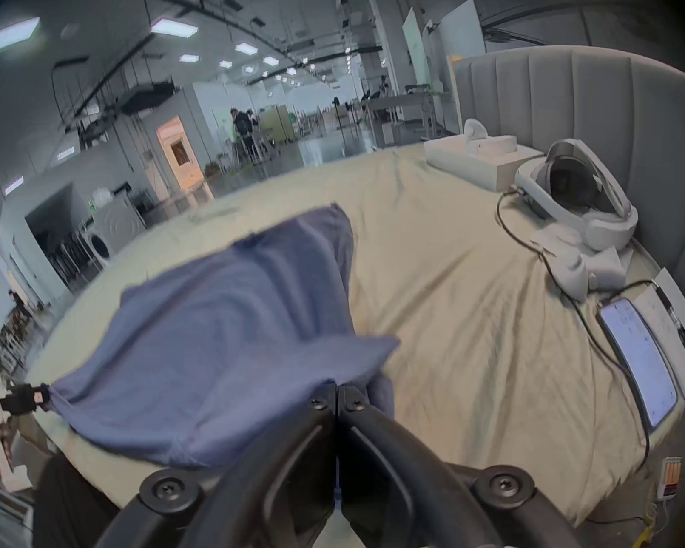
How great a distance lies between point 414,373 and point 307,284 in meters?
0.18

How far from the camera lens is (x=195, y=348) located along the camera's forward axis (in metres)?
0.29

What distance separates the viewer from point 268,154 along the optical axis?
530.3 centimetres

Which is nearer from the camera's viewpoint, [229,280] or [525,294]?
[525,294]

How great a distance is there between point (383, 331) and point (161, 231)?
3.760ft

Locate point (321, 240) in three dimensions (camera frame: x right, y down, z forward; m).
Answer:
(-0.032, -0.051, 0.365)

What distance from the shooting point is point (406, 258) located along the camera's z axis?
0.34 m

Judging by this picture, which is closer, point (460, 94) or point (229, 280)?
point (229, 280)

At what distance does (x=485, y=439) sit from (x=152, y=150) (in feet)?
28.48

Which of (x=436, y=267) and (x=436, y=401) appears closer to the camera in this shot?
(x=436, y=401)

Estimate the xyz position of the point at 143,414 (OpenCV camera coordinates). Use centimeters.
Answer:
(-25.9, 18.0, 20.7)

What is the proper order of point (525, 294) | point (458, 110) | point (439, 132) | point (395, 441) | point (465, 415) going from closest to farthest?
point (395, 441) → point (465, 415) → point (525, 294) → point (458, 110) → point (439, 132)

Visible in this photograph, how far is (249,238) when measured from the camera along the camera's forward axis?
0.45 meters

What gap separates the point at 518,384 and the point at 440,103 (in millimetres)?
4405

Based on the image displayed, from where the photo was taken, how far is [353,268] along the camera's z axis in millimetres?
346

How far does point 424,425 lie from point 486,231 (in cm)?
30.5

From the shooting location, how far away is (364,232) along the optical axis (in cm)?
41.7

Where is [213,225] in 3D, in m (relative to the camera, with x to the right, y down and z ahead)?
(-0.406, -0.157, 0.686)

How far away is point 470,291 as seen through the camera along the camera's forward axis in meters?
0.26

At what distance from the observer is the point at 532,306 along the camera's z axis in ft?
0.72

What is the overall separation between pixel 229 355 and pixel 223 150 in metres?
7.36

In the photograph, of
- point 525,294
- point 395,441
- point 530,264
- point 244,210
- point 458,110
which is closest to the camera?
point 395,441

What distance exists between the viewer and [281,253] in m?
0.40
